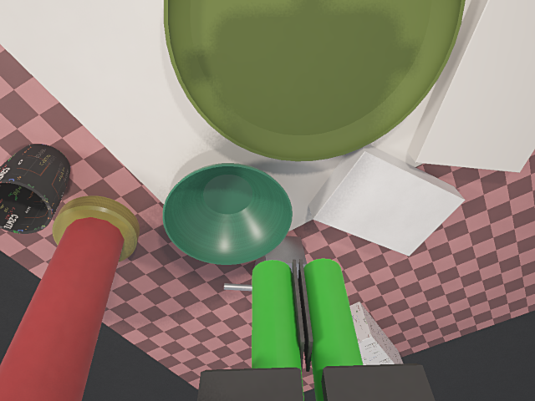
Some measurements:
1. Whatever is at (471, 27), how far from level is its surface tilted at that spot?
Approximately 89 deg
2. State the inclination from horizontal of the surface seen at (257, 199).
Approximately 39 deg
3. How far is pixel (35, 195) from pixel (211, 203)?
Approximately 178 mm
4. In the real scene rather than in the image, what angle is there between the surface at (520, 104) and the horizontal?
Approximately 0 deg
